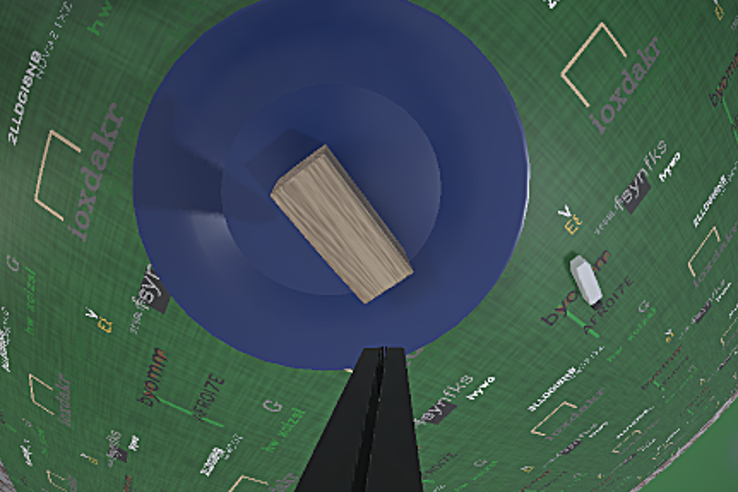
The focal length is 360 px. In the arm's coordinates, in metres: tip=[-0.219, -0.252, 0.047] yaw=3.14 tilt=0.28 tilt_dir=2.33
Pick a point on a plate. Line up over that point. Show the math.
Plate: pixel (386, 134)
Going straight down, the gripper lands at: (368, 280)
Gap right in the picture ≈ 0.016 m
Gap up in the picture ≈ 0.063 m
Picture right, in the arm's axes = (cos(yaw), sin(yaw)) = (cos(3.14), sin(3.14)) = (-1.000, 0.002)
Picture up, in the arm's axes = (-sin(yaw), cos(yaw)) = (-0.002, -1.000)
Move = gap right · picture right + gap up · picture up = 0.016 · (-1.000, 0.002) + 0.063 · (-0.002, -1.000) = (-0.016, -0.063) m
New position = tip + move = (-0.219, -0.252) + (-0.016, -0.063) = (-0.235, -0.315) m
Length of the move = √((-0.016)² + (-0.063)²) = 0.065 m
Lined up already (within 0.02 m)? 0.065 ≥ 0.02, so no
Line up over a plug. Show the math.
Plug: pixel (586, 282)
Going straight down, the gripper lands at: (368, 280)
Gap right in the picture ≈ 0.148 m
Gap up in the picture ≈ -0.035 m
Picture right, in the arm's axes = (cos(yaw), sin(yaw)) = (cos(3.14), sin(3.14)) = (-1.000, 0.002)
Picture up, in the arm's axes = (-sin(yaw), cos(yaw)) = (-0.002, -1.000)
Move = gap right · picture right + gap up · picture up = 0.148 · (-1.000, 0.002) + (-0.035) · (-0.002, -1.000) = (-0.148, 0.035) m
New position = tip + move = (-0.219, -0.252) + (-0.148, 0.035) = (-0.367, -0.217) m
Length of the move = √((-0.148)² + 0.035²) = 0.152 m
Lined up already (within 0.02 m)? 0.152 ≥ 0.02, so no
